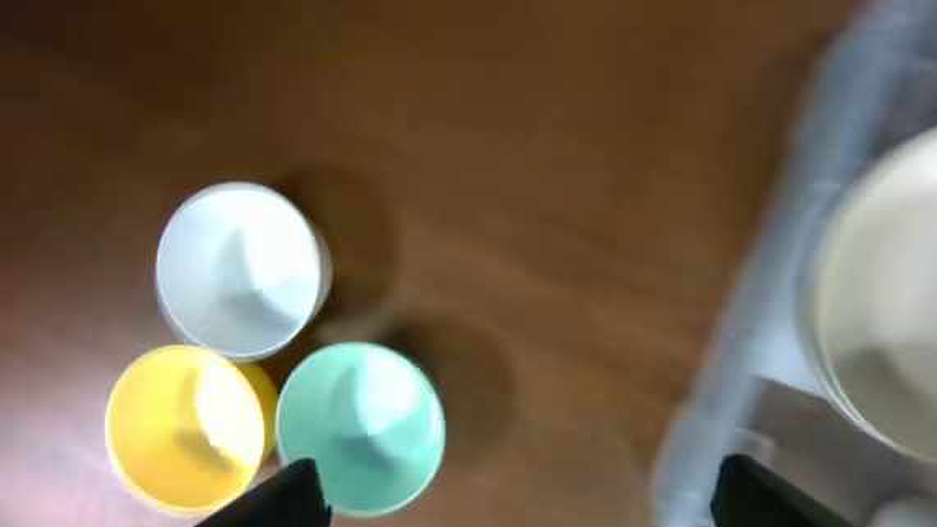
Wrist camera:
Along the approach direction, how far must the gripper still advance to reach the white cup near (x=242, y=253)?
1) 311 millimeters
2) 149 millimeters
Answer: 1) 311 millimeters
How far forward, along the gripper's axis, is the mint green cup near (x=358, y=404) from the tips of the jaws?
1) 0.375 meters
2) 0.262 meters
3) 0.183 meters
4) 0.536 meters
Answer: 2) 0.262 meters
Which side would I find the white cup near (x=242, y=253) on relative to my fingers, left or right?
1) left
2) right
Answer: 1) left
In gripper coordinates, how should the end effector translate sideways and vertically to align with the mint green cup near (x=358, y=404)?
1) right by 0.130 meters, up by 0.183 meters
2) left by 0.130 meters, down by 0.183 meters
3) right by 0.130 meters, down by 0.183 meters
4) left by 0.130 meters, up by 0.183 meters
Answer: 2) left by 0.130 meters, down by 0.183 meters
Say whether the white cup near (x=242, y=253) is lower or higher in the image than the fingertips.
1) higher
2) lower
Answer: 1) higher
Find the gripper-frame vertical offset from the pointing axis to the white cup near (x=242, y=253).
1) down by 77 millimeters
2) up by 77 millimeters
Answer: 1) down by 77 millimeters
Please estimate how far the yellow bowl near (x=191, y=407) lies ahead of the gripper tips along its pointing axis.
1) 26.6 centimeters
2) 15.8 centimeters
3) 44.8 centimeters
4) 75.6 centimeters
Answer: 1) 26.6 centimeters
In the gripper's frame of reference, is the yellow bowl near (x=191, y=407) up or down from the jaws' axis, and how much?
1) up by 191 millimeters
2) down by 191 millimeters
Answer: 2) down by 191 millimeters
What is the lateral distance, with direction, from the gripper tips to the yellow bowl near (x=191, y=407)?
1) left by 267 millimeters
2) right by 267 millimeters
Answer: 1) left by 267 millimeters
